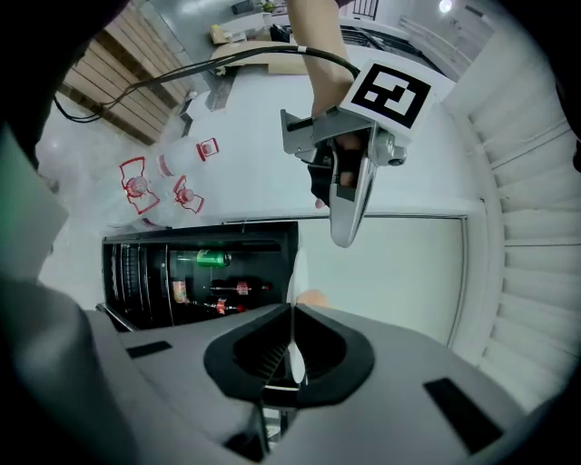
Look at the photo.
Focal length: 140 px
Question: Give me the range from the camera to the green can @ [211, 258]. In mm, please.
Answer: around 444 mm

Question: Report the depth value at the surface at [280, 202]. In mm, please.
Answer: around 799 mm

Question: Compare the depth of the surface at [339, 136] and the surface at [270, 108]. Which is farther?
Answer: the surface at [270, 108]

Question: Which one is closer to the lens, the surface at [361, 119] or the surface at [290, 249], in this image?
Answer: the surface at [361, 119]

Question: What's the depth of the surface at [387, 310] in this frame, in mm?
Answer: around 851 mm

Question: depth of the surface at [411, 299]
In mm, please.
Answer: around 824 mm

